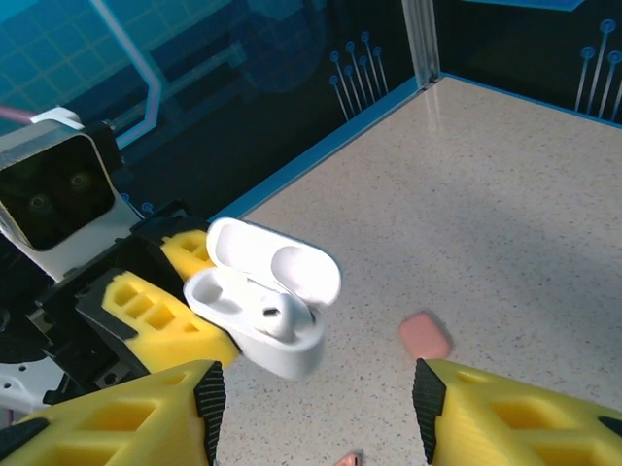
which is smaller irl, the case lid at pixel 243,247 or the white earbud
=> the white earbud
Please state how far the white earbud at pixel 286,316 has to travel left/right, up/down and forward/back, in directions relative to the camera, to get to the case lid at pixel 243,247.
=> left: 0.019 m, up: 0.022 m, forward: 0.024 m
